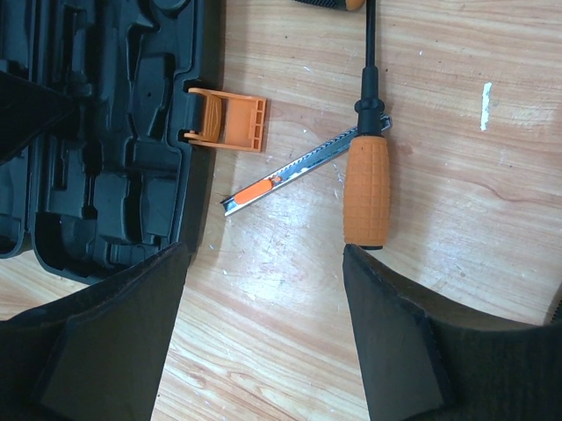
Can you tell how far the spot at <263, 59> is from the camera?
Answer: Roughly 23.2 cm from the viewpoint.
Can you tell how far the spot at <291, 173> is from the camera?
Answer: Roughly 22.7 cm from the viewpoint.
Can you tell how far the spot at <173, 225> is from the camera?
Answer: Roughly 22.1 cm from the viewpoint.
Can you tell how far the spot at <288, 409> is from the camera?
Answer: Roughly 23.4 cm from the viewpoint.
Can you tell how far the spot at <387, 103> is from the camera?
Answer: Roughly 20.6 cm from the viewpoint.
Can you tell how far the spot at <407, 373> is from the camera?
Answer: Roughly 7.8 cm from the viewpoint.
